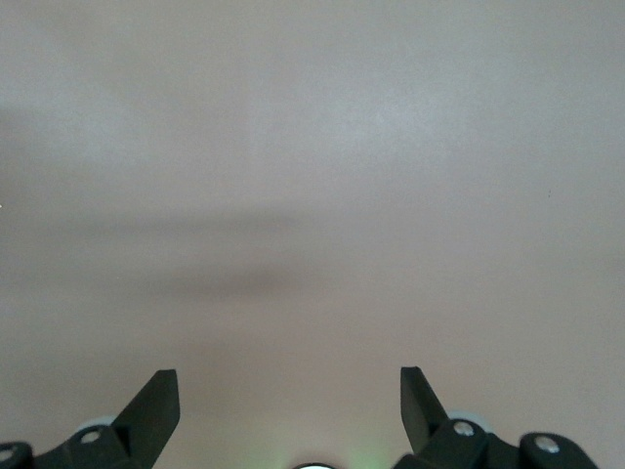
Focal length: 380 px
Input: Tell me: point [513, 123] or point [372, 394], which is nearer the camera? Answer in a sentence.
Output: Point [513, 123] sits closer.
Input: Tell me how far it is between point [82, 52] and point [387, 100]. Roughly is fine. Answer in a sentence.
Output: The distance is about 459mm.
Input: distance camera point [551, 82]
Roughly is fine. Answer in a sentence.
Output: Point [551, 82] sits about 551mm away.
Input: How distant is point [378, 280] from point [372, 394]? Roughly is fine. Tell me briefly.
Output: ~210mm
